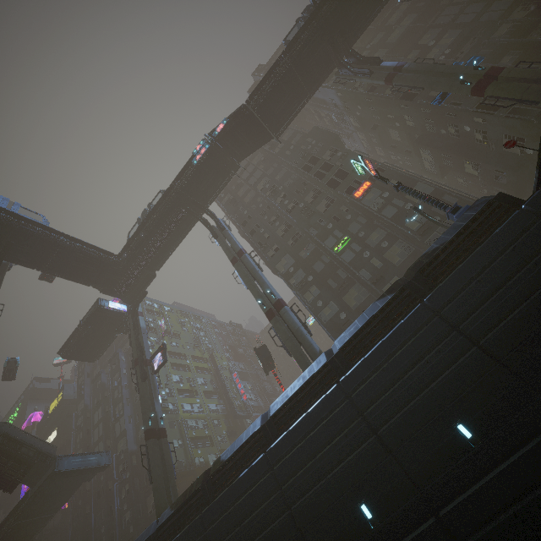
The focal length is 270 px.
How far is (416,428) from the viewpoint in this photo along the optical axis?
11695 mm

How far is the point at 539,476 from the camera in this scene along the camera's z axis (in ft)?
30.0

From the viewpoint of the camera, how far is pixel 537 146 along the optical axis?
23672 millimetres

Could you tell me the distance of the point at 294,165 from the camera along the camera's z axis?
39.0m

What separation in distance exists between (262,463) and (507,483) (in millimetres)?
11029

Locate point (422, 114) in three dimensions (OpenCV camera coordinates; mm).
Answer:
(17363, -17846, 30953)

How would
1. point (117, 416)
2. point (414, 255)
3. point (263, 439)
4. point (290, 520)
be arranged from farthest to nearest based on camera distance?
point (117, 416) > point (414, 255) > point (263, 439) > point (290, 520)

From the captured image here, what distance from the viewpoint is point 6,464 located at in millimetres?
27844

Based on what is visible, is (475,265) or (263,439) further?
(263,439)

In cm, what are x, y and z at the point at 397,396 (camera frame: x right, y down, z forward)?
(589, 581, 1252)

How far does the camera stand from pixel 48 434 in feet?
190

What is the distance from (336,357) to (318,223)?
2032 centimetres

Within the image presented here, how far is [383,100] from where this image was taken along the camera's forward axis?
33.9 meters

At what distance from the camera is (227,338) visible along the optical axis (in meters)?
77.2

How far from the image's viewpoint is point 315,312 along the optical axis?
92.6 ft

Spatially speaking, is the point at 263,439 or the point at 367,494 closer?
the point at 367,494

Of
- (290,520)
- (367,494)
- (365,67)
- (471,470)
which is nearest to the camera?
(471,470)

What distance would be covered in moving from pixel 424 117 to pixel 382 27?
22132 millimetres

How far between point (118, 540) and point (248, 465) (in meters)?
34.9

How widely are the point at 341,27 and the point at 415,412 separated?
3655 centimetres

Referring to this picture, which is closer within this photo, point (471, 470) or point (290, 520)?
point (471, 470)

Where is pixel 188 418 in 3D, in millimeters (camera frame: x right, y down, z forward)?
(-14016, 25084, 46000)

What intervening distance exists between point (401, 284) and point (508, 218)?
5583 millimetres
